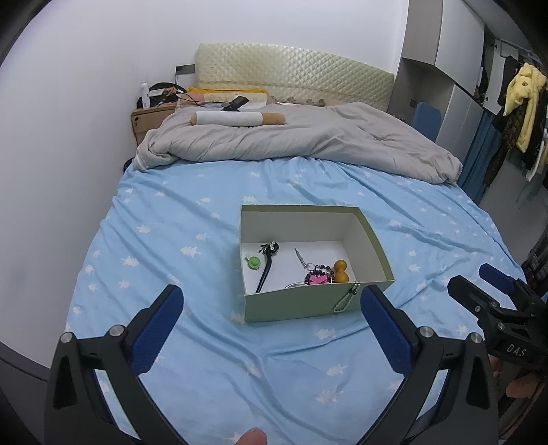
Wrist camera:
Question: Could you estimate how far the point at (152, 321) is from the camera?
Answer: Depth: 0.068 m.

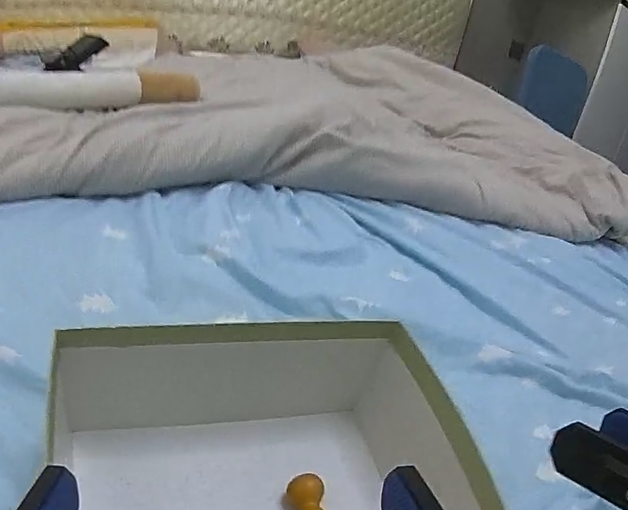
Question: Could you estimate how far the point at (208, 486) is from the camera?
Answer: Depth: 0.313 m.

